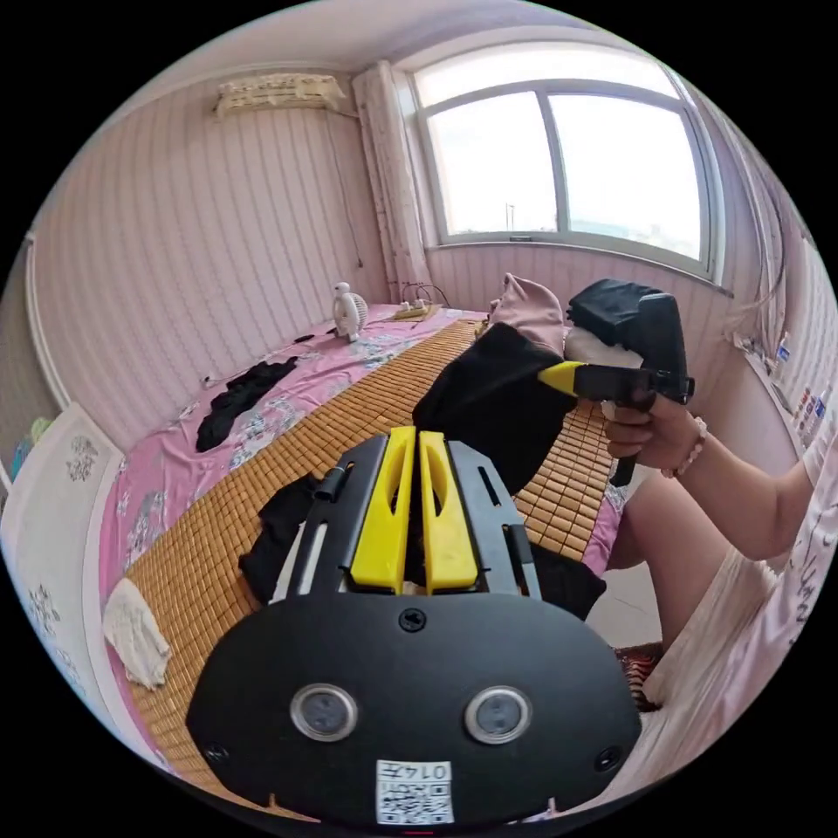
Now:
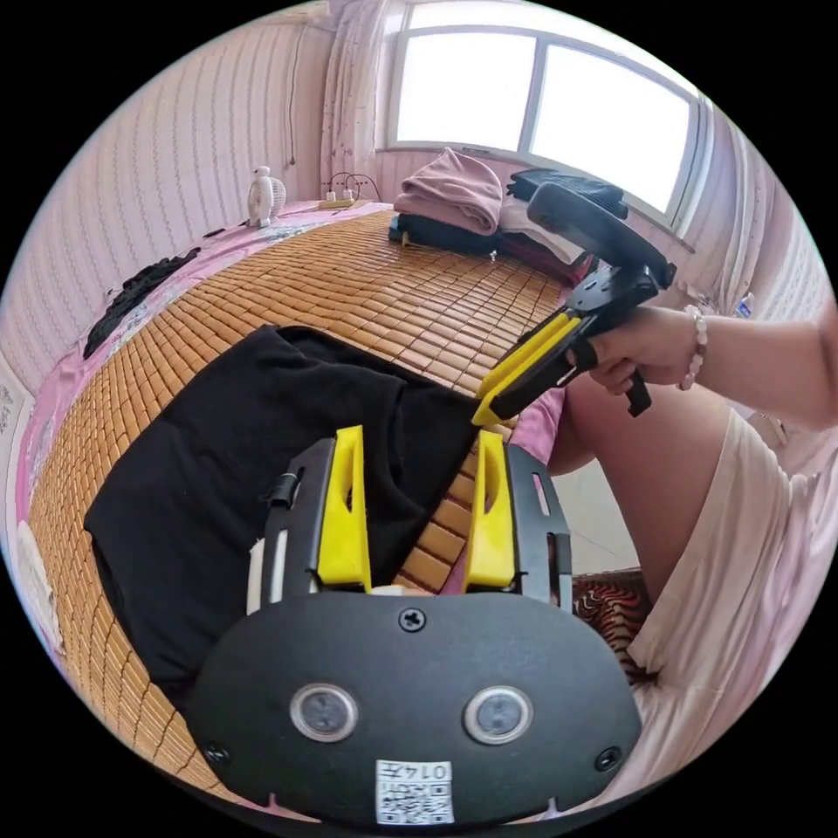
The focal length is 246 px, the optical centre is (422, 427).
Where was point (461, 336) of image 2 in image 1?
[545, 491]
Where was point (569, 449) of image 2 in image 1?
[626, 551]
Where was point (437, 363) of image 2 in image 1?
[531, 518]
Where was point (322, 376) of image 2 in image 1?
hidden
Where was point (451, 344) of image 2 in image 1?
[539, 499]
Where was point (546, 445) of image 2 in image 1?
[600, 566]
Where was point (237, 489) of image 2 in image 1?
hidden
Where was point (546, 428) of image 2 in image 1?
[601, 554]
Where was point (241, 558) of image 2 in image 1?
hidden
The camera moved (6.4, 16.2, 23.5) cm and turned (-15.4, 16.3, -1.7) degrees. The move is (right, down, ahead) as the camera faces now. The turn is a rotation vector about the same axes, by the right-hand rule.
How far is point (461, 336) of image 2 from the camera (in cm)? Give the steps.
In image 1: (545, 491)
Lens distortion: too large to triangulate
Estimated depth ≈ 41.6 cm
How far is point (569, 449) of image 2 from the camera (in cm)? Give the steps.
In image 1: (626, 551)
Lens distortion: too large to triangulate
Estimated depth ≈ 47.8 cm
